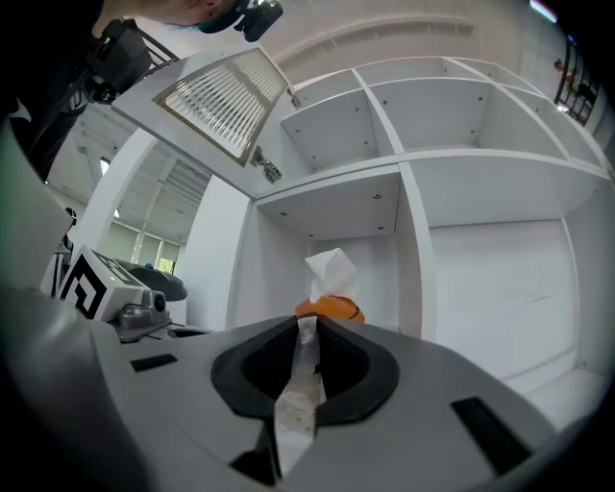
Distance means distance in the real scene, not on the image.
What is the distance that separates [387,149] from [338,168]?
0.12 metres

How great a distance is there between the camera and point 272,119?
34.3 centimetres

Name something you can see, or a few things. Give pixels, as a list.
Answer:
- white tissue (332, 270)

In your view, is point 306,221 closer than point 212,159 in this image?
No

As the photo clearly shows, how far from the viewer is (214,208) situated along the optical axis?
1032mm

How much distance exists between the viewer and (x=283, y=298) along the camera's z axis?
1.091 feet

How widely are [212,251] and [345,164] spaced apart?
0.88m

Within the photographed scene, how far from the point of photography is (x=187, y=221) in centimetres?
338.7

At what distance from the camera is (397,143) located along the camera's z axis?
0.17m

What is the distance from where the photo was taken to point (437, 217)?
0.870ft

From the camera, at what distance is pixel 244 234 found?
264 millimetres

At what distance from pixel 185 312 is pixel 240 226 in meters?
0.57

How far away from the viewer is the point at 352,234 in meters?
0.38

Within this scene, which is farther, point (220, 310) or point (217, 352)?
point (220, 310)

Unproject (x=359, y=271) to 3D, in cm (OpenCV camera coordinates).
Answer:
(13.9, 7.2, 38.1)

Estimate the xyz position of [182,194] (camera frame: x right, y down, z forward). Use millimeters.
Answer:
(-2560, -1023, 2292)

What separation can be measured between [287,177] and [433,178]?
0.36m

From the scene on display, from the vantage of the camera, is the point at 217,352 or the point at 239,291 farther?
the point at 239,291
